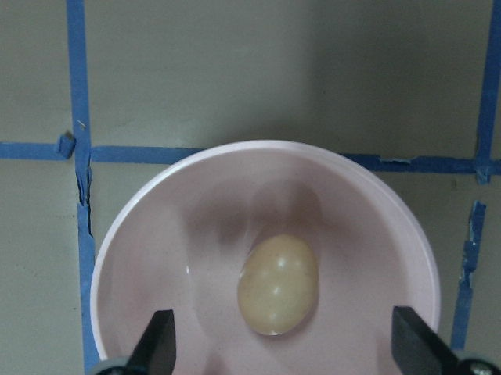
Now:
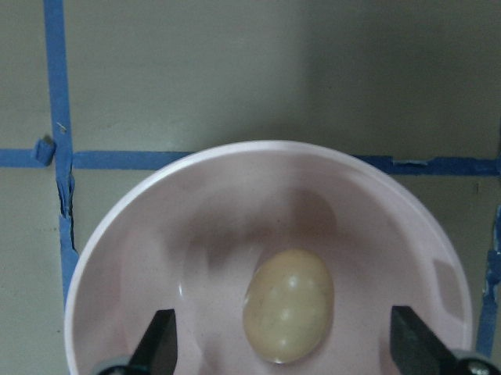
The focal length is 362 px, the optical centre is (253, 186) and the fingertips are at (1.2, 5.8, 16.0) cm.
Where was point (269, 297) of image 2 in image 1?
[261, 276]
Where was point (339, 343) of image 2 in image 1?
[325, 319]
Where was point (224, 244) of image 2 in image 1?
[225, 230]
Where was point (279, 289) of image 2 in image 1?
[270, 269]
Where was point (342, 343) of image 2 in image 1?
[328, 319]
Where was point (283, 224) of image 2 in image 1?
[278, 213]
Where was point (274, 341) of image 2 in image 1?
[264, 315]
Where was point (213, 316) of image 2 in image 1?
[213, 293]
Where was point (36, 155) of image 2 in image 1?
[58, 149]
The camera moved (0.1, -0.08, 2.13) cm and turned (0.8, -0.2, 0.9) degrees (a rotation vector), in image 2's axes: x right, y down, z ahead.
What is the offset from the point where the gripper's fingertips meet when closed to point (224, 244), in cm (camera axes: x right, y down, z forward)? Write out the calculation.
Match in image 1: (225, 230)
Lens distortion: small
Corrected for the turn = (225, 230) rotated by (-0.8, 0.2, -0.9) degrees = (227, 236)
Shift in y = 236 − 244 = -8 px, too small to triangulate
Estimated depth ≈ 19.3 cm
Right of the camera = (x − centre x) × depth ÷ focal length = (224 − 253) × 19.3 ÷ 362 = -1.5 cm
Down from the camera = (y − centre y) × depth ÷ focal length = (244 − 186) × 19.3 ÷ 362 = 3.1 cm
From the fingertips = (right, down, depth) − fingertips = (-1.5, 3.1, 19.3) − (1.2, 5.8, 16.0) = (-2.7, -2.7, 3.3) cm
Between the fingers? no
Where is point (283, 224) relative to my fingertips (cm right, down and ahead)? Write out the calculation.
Match in image 1: (278, 213)
Lens distortion: small
Corrected for the turn = (278, 213) rotated by (-0.8, 0.2, -0.9) degrees = (280, 218)
Shift in y = 218 − 224 = -6 px, too small to triangulate
Estimated depth ≈ 19.1 cm
Right of the camera = (x − centre x) × depth ÷ focal length = (283 − 253) × 19.1 ÷ 362 = 1.6 cm
Down from the camera = (y − centre y) × depth ÷ focal length = (224 − 186) × 19.1 ÷ 362 = 2.0 cm
From the fingertips = (right, down, depth) − fingertips = (1.6, 2.0, 19.1) − (1.2, 5.8, 16.0) = (0.4, -3.8, 3.1) cm
Between the fingers? no
